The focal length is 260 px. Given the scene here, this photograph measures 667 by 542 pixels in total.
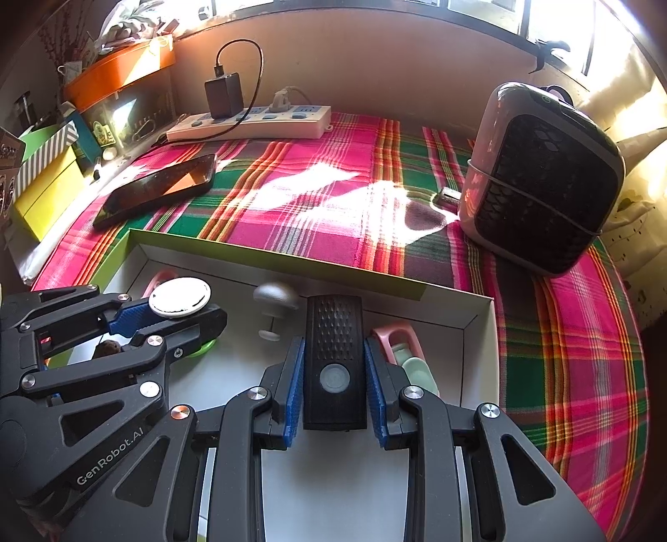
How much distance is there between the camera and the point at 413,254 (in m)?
0.174

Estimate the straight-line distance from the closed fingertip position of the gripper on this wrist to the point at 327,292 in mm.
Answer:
31

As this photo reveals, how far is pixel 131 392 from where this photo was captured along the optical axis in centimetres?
6.0

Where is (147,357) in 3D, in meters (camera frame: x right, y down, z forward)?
(-0.069, 0.029, 0.074)

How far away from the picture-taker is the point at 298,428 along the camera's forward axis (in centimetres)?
10.8

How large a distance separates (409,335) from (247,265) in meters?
0.093

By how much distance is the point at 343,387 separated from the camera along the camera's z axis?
0.321 ft

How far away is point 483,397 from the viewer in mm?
93

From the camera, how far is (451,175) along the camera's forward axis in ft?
0.802

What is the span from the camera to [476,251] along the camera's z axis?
0.573 feet

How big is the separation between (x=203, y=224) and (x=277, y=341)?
0.122 meters

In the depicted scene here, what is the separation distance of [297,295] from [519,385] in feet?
0.475

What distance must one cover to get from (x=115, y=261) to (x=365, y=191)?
0.688 ft

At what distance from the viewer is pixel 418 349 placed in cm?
11.0

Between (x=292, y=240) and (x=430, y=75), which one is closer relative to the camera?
(x=292, y=240)

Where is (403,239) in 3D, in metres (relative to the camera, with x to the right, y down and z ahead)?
(0.052, -0.029, 0.182)

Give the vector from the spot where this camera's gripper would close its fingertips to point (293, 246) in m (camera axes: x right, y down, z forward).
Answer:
(-0.028, -0.060, 0.046)

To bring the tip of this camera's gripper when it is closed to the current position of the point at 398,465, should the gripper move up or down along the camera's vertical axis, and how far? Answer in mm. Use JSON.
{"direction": "down", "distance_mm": 53}

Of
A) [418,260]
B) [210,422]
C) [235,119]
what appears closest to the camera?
[210,422]

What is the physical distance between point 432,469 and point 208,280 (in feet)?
0.522

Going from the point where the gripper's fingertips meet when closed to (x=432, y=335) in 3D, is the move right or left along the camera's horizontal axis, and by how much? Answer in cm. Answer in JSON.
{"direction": "right", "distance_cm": 5.5}

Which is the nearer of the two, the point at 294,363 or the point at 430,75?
the point at 294,363

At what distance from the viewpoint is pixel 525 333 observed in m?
0.136

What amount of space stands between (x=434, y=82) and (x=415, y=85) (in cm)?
3.2

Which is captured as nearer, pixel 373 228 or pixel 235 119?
pixel 373 228

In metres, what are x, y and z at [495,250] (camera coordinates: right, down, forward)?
(0.124, -0.022, 0.166)

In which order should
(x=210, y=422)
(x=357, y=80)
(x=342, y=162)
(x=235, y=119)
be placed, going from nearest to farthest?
(x=210, y=422)
(x=342, y=162)
(x=235, y=119)
(x=357, y=80)
